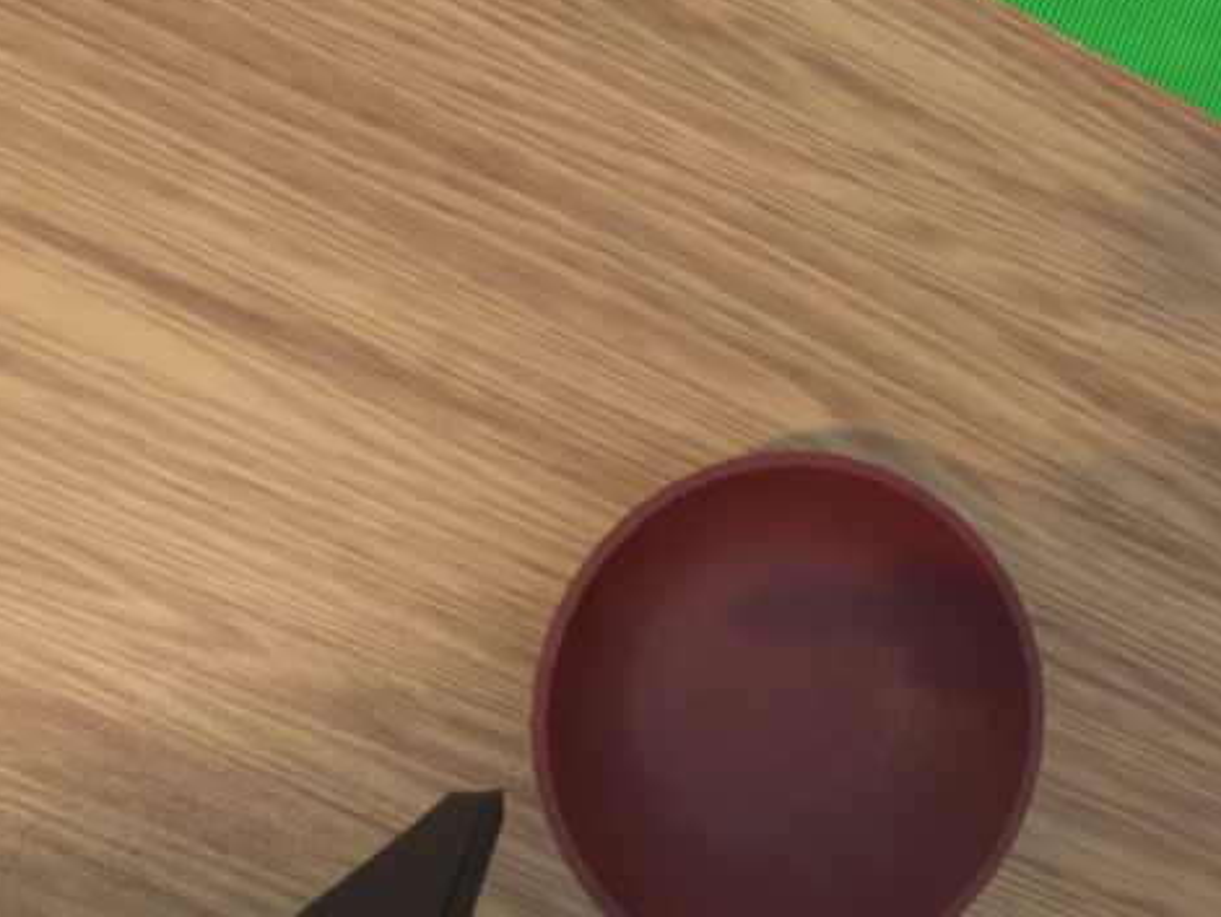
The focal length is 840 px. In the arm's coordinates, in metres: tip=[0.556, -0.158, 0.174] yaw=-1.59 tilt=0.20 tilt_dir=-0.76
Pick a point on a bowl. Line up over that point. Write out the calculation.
Bowl: pixel (788, 700)
Spot straight below the gripper: (749, 668)
Offset right in the image: about 0.009 m
Offset up in the image: about -0.007 m
Image right, in the arm's axes = (cos(yaw), sin(yaw)) = (cos(-1.59), sin(-1.59)) = (-0.019, -1.000)
Image up, in the arm's axes = (-sin(yaw), cos(yaw)) = (1.000, -0.019)
Move = offset right * image right + offset up * image up = 0.009 * (-0.019, -1.000) + (-0.007) * (1.000, -0.019) = (-0.007, -0.009) m
Target = tip + move = (0.556, -0.158) + (-0.007, -0.009) = (0.549, -0.167) m
Length of the move = sqrt((-0.007)^2 + (-0.009)^2) = 0.011 m
Lined up before moving (within 0.02 m)? 0.011 < 0.02, so yes
